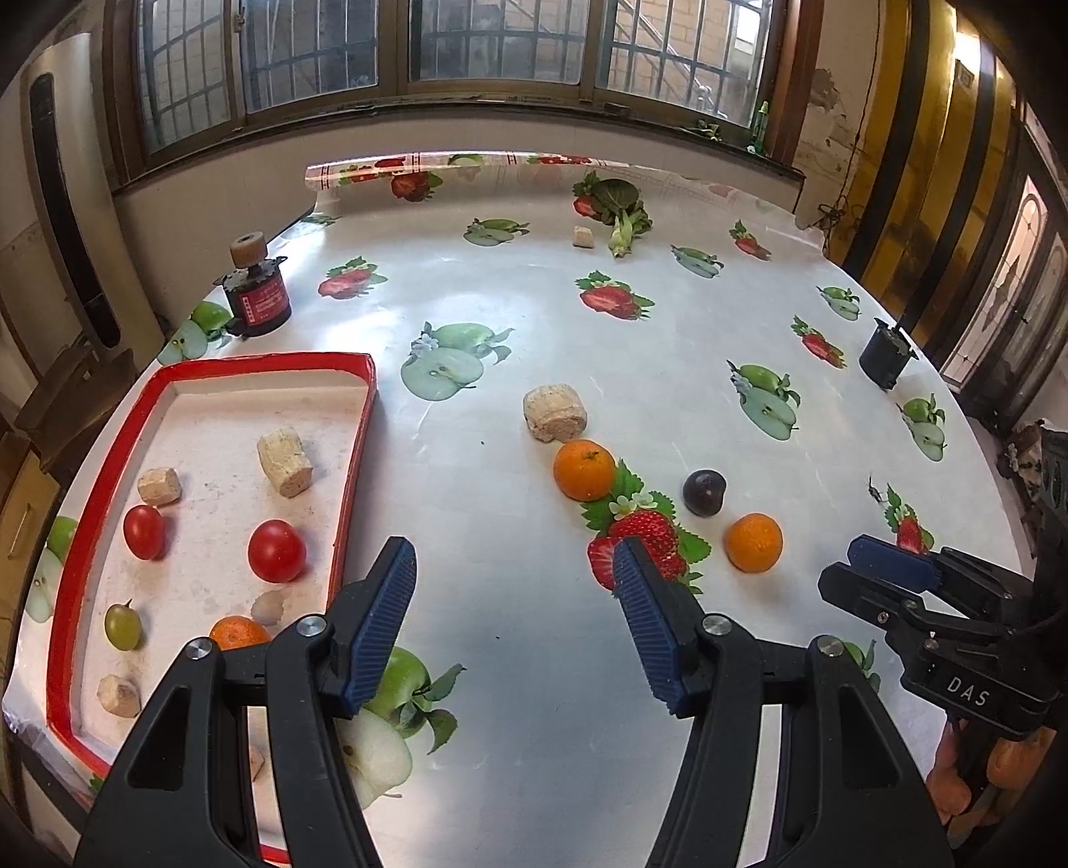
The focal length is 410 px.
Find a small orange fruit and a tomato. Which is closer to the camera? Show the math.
Small orange fruit: at (584, 468), depth ≈ 21.7 cm
Tomato: at (276, 547), depth ≈ 17.4 cm
Depths: 17.4 < 21.7
Closer to the camera: tomato
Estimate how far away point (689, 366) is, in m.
0.319
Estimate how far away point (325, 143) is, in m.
0.998
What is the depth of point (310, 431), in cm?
25.1
